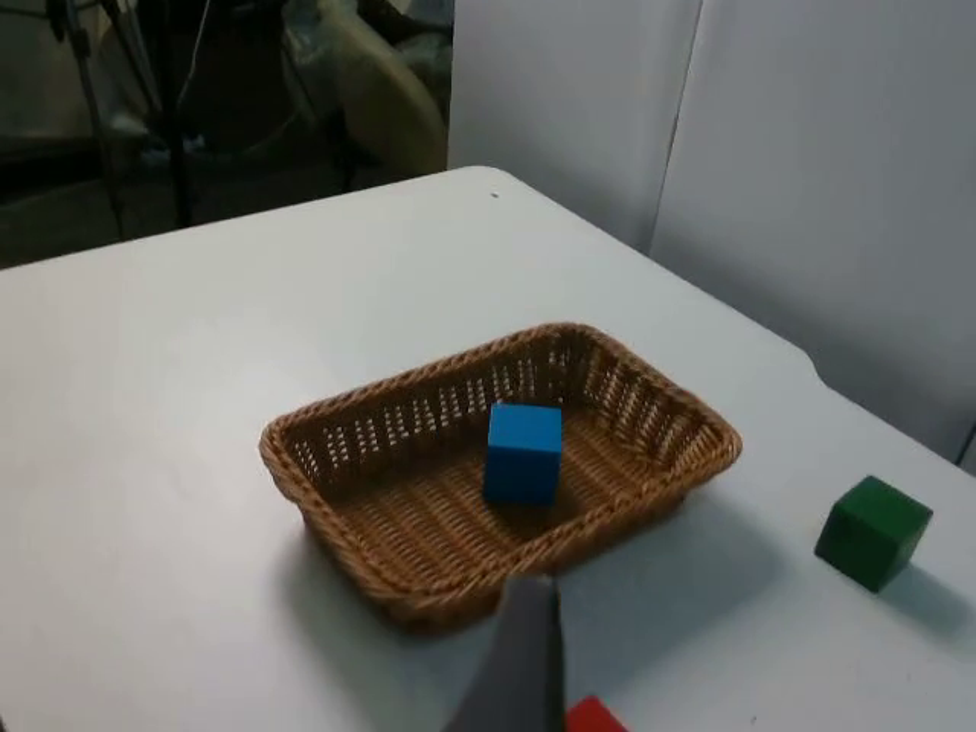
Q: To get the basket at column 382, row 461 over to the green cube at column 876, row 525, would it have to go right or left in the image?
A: right
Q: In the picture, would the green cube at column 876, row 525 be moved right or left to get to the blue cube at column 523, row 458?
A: left
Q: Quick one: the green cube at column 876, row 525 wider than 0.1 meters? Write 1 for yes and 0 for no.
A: 0
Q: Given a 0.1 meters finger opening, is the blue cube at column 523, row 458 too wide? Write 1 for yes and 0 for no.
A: 0
